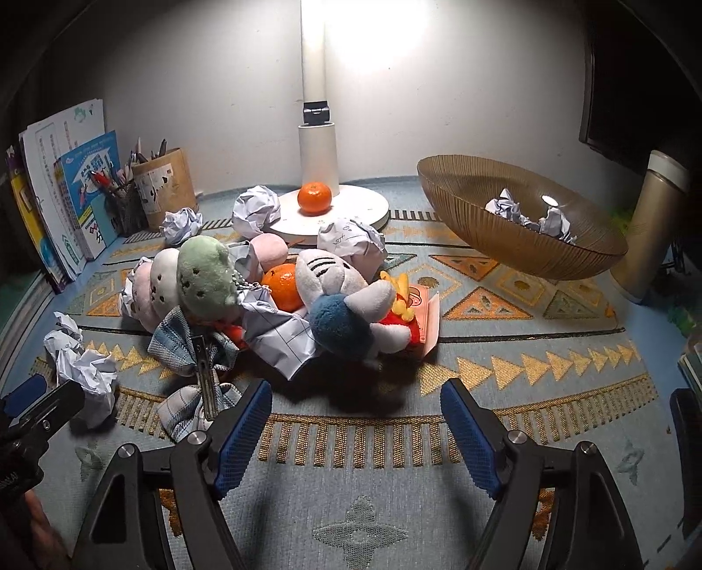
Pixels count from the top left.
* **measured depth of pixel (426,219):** 321 millimetres
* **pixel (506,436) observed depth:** 69 millimetres
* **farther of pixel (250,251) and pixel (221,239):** pixel (221,239)
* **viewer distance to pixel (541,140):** 300 millimetres
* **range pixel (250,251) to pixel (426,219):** 230 millimetres
